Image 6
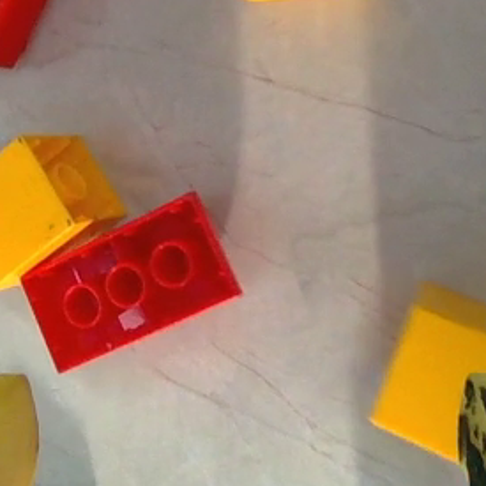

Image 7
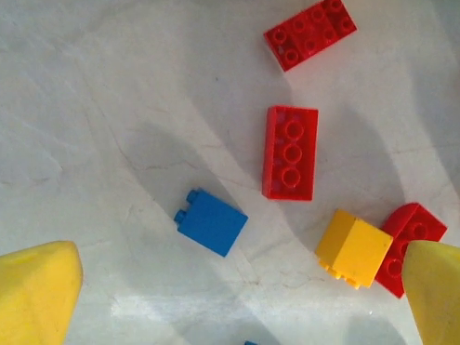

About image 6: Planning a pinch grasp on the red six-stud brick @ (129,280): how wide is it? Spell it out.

Three centimetres

